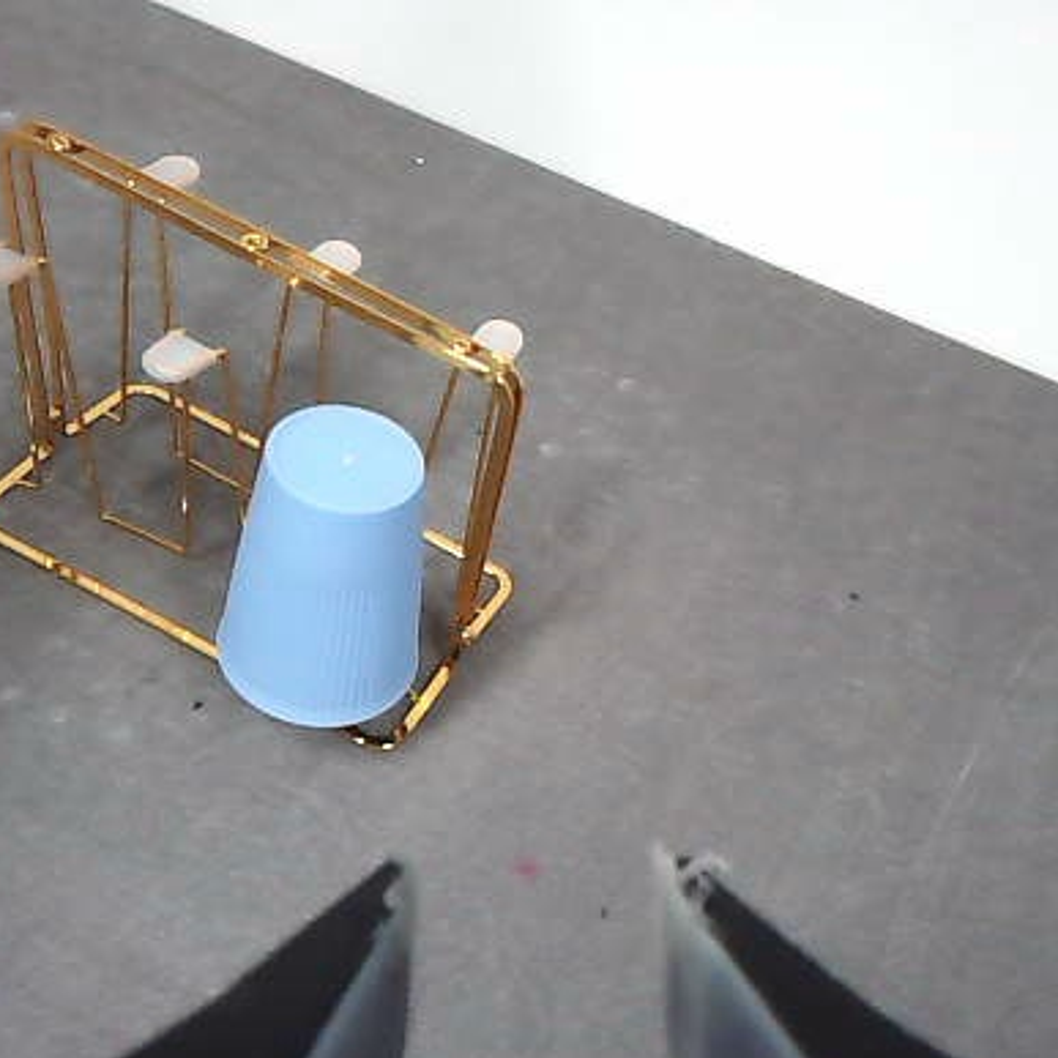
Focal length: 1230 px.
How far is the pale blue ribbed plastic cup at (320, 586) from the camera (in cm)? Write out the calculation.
True size ≈ 12.5 cm
Edge pixels: (314, 726), (329, 406)
Size in the image = √((329 − 314)² + (726 − 406)²) = 320 px
Distance = focal length × true size / size in the image = 1230 × 12.5 / 320 = 48.0 cm
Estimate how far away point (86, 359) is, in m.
0.638
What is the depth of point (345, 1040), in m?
0.097
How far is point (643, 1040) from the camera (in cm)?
48.0
